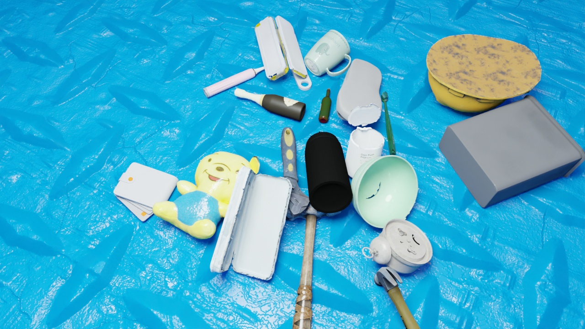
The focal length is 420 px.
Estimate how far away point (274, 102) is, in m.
1.03
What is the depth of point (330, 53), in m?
1.06
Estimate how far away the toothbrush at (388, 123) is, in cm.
102.9
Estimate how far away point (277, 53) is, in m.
1.10
